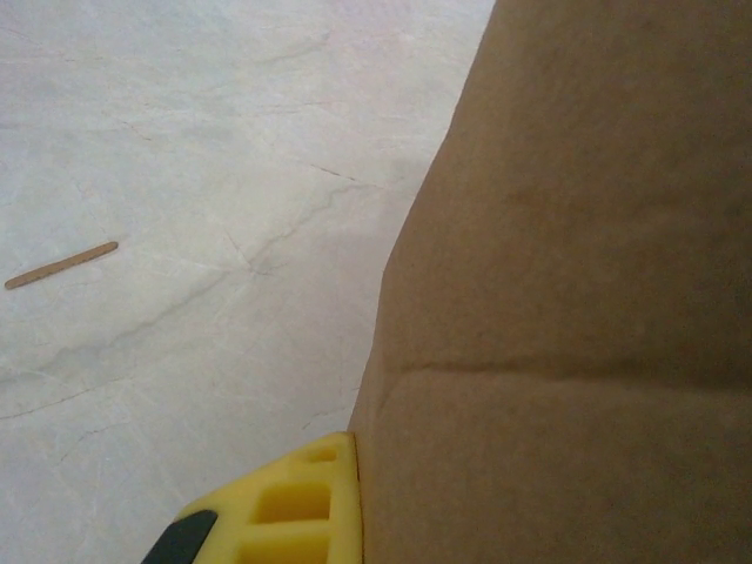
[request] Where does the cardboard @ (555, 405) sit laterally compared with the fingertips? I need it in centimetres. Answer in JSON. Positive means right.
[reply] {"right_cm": 1.9}
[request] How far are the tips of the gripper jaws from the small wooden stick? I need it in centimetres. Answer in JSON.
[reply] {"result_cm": 15.2}
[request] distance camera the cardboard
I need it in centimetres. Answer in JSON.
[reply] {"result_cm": 5.0}
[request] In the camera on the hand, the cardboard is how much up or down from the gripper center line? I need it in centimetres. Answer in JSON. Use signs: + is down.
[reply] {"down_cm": -3.8}
